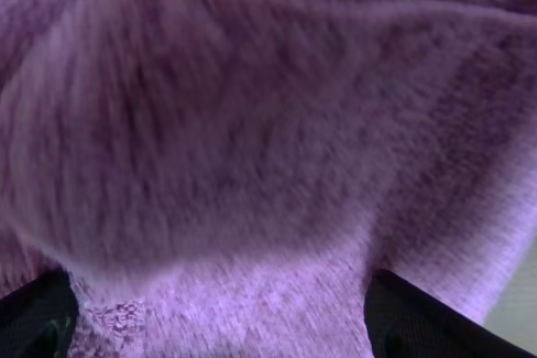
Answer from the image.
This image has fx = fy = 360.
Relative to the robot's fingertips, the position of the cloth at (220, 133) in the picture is higher.
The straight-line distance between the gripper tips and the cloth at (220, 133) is 4.3 centimetres.
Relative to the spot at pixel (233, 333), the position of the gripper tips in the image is higher.
